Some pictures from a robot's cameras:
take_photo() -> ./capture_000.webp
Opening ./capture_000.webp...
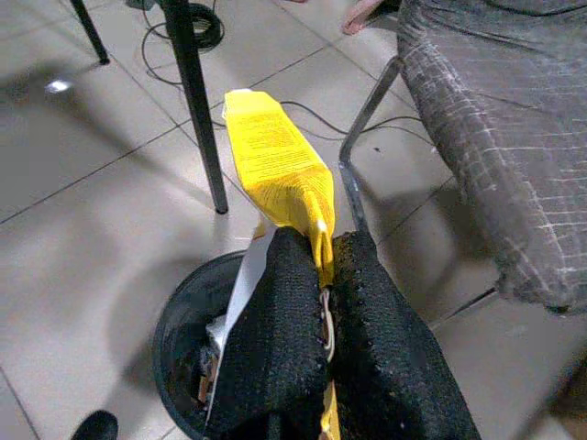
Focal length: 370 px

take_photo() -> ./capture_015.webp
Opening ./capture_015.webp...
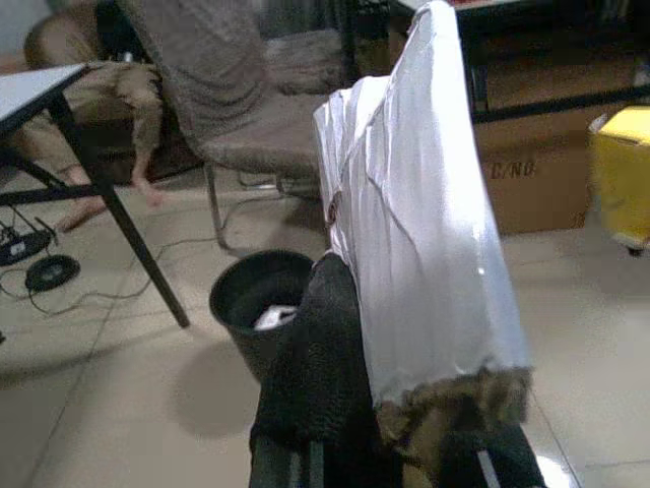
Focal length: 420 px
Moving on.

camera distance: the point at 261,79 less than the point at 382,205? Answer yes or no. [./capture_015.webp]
No
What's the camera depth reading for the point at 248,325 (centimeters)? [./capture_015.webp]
101.5 cm
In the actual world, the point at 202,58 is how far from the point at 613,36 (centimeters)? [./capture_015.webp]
96.2 cm
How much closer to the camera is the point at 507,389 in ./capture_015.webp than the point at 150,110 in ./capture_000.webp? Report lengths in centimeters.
85.9 cm
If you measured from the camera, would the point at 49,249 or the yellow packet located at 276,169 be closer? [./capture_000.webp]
The yellow packet located at 276,169
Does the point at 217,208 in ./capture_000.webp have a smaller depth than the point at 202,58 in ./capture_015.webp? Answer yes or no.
Yes
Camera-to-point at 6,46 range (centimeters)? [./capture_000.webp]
97.7 cm
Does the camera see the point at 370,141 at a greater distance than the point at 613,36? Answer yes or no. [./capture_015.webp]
No
